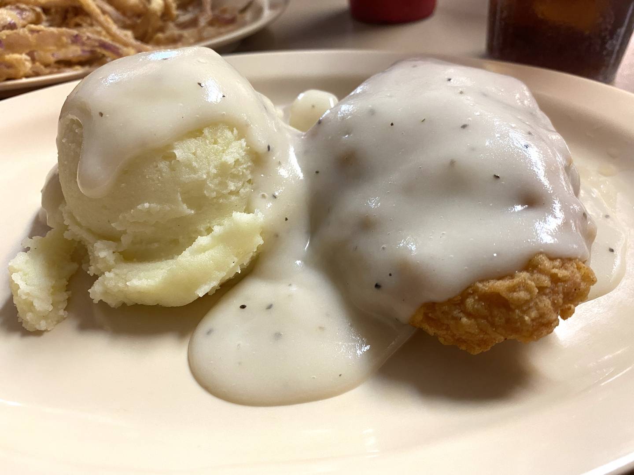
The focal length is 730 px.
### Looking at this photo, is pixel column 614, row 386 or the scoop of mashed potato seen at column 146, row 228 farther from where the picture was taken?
The scoop of mashed potato seen at column 146, row 228.

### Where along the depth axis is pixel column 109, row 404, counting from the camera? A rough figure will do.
21 cm.

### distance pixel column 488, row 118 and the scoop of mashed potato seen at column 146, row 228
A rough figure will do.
11 cm.

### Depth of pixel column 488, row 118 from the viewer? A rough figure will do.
23 cm.

